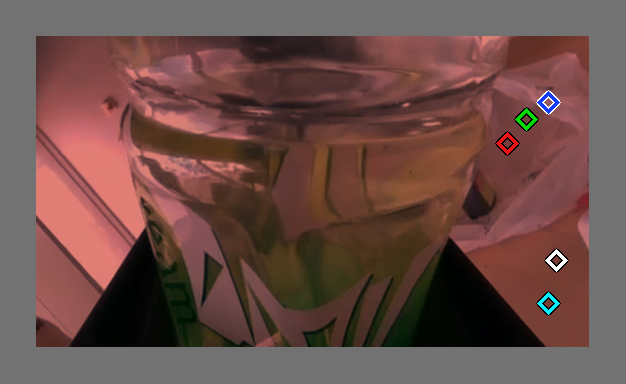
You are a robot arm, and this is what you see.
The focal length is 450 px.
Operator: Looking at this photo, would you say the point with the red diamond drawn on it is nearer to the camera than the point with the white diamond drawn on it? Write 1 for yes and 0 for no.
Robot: 0
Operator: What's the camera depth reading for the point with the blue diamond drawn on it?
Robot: ~64.1 centimetres
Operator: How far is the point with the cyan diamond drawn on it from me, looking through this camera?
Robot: ~46.4 centimetres
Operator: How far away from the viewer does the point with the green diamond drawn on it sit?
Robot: ~74.6 centimetres
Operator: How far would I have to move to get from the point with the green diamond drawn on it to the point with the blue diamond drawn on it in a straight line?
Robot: ~10.6 centimetres
